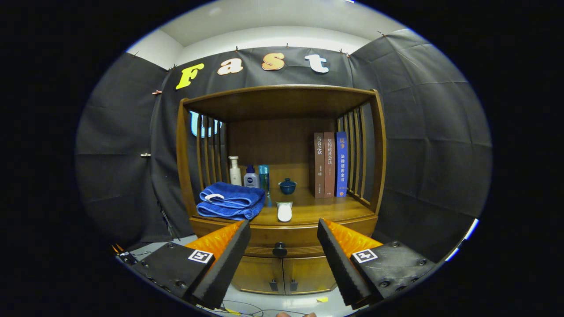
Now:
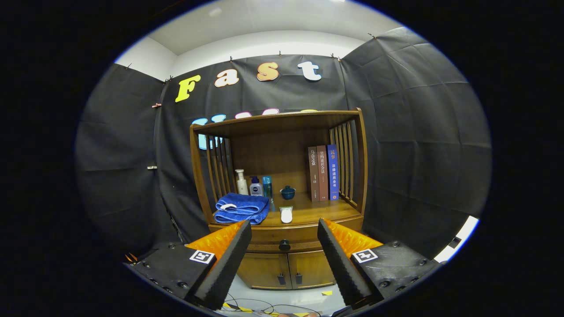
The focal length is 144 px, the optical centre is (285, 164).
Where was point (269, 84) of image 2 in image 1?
[274, 73]
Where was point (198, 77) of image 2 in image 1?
[201, 65]
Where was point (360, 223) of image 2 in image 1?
[373, 225]
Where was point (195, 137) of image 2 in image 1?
[185, 113]
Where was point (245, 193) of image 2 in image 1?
[237, 183]
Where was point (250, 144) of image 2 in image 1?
[248, 130]
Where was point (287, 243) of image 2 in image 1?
[283, 247]
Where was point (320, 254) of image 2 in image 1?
[319, 260]
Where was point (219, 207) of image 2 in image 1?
[204, 196]
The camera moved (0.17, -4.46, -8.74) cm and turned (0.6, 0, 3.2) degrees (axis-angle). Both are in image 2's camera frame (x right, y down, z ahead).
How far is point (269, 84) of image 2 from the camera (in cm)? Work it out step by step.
Same point in image 1: (274, 73)
Lens distortion: too large to triangulate
Depth by eye ≈ 102.0 cm
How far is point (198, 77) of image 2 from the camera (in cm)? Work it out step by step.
Same point in image 1: (201, 65)
Lens distortion: too large to triangulate
Depth by eye ≈ 96.1 cm
